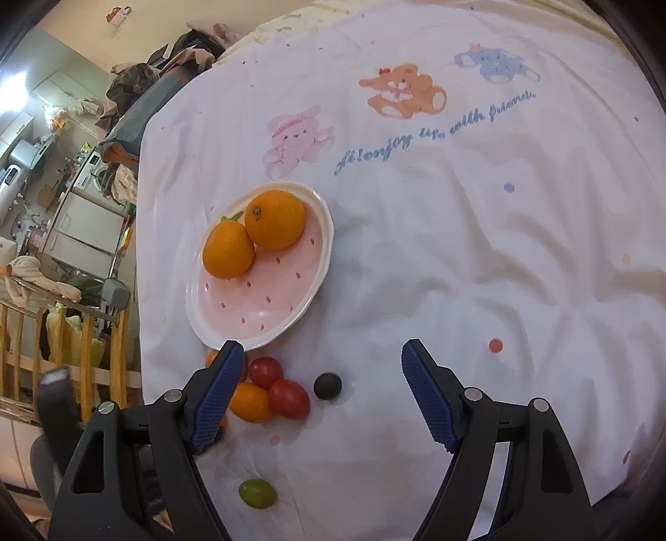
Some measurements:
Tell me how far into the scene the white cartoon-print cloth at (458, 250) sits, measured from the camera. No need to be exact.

0.18 meters

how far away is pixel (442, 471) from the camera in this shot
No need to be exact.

0.12 meters

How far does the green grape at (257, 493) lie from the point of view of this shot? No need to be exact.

0.15 meters

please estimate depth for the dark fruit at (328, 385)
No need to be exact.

0.18 meters

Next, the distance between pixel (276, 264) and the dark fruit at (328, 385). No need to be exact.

0.14 meters

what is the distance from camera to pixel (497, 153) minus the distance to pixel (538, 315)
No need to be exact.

0.05 meters

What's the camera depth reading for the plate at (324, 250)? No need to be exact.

0.22 meters

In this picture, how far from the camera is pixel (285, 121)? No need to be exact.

0.35 meters

